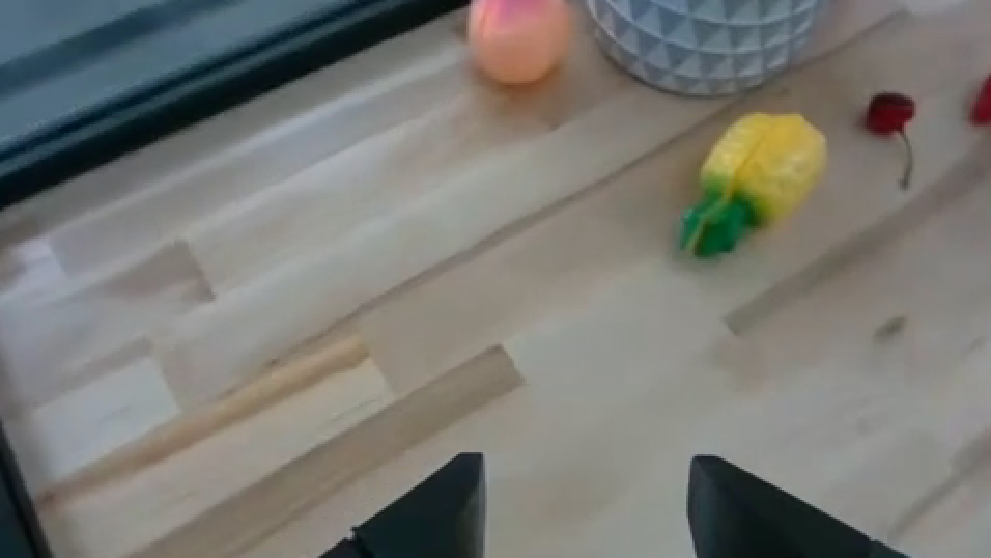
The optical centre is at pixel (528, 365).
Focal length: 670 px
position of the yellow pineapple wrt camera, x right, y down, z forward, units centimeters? (10.6, -9.0, 30.1)
